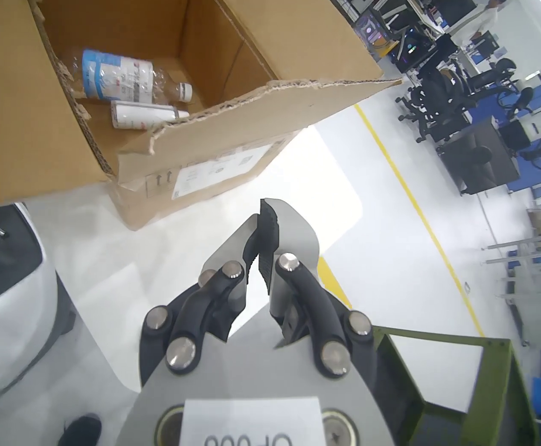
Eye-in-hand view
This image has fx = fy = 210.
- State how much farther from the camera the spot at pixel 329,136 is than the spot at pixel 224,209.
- ~128.9 cm
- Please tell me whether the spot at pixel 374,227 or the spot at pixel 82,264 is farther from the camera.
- the spot at pixel 374,227
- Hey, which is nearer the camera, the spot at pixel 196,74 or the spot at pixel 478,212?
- the spot at pixel 196,74
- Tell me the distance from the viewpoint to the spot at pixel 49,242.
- ~23.0 cm
